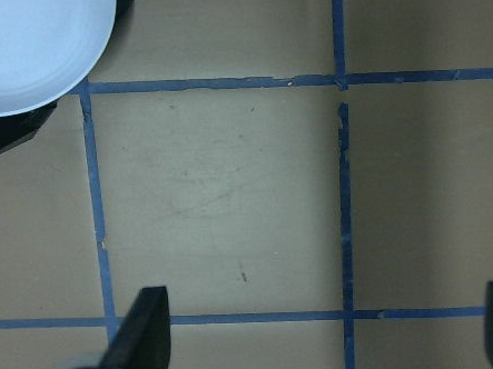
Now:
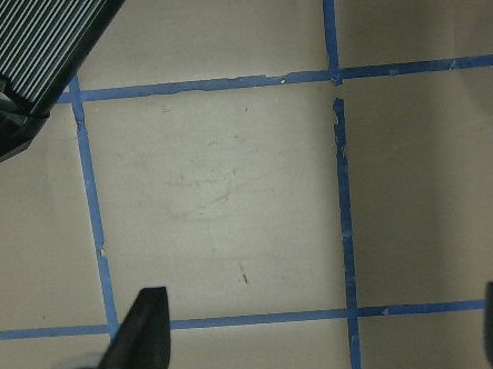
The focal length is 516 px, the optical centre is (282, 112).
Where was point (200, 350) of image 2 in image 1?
[195, 347]
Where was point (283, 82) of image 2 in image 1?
[290, 85]
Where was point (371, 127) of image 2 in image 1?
[373, 132]
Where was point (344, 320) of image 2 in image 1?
[340, 322]
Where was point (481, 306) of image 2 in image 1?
[474, 311]
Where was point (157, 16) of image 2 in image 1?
[170, 14]
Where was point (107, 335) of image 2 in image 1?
[104, 328]
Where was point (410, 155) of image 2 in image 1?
[410, 161]
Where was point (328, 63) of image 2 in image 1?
[335, 68]
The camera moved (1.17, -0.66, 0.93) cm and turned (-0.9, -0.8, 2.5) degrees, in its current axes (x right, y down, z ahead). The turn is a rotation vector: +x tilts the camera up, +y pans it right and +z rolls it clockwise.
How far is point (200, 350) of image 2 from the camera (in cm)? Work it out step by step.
Same point in image 1: (195, 347)
Lens distortion: small
Without the rotation = (195, 347) rotated by (0.9, 0.8, -2.5) degrees = (213, 340)
Shift in x = 213 - 200 = 13 px
Pixels from centre = 213 - 282 = -69 px
Depth = (focal length * move right - pixels from centre * move ahead) / shift = (516 * 1.17 - (-69) * 0.93) / 13 = (603.72 - (-64.17)) / 13 = 667.89 / 13 = 51.4 cm
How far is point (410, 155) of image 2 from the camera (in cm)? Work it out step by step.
Same point in image 1: (410, 161)
Lens distortion: small
Without the rotation = (410, 161) rotated by (0.9, 0.8, -2.5) degrees = (419, 147)
Shift in x = 419 - 410 = 9 px, too small to triangulate
Depth: about 48.0 cm
